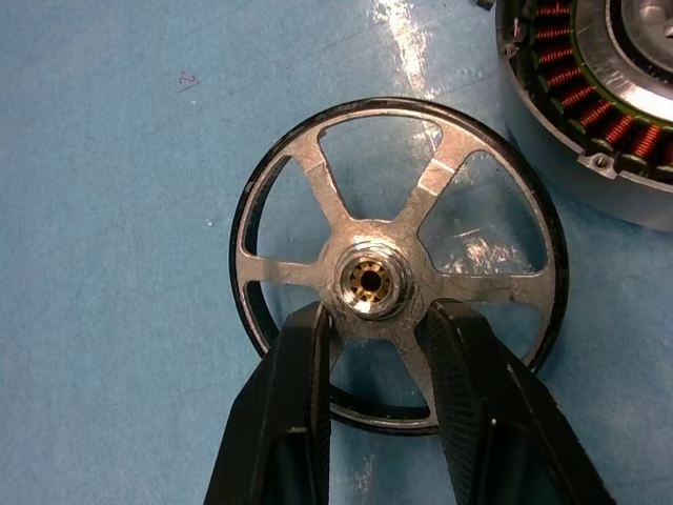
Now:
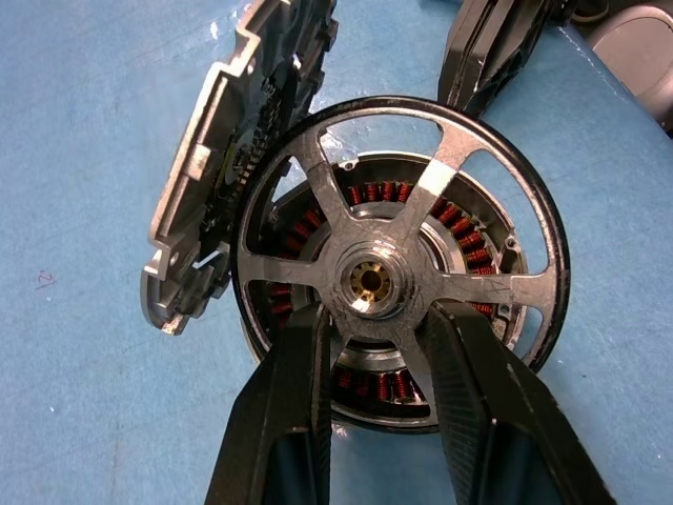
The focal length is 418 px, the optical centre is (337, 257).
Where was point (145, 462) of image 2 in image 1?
hidden
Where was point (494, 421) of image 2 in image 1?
on the gripper
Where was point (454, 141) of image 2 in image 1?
moved
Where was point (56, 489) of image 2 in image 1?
[216, 313]
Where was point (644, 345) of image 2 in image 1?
out of view
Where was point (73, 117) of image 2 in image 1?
out of view
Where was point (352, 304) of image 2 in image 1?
moved
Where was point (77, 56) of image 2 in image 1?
out of view
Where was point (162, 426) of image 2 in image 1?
hidden
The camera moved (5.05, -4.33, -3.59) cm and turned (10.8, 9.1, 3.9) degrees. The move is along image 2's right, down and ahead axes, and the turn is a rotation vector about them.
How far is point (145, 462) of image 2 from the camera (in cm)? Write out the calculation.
Match in image 1: hidden, so can't triangulate
Depth by eye ≈ 15.7 cm
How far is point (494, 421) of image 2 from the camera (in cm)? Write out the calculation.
Match in image 1: it moves with the camera, so can't triangulate
Depth by eye ≈ 6.1 cm
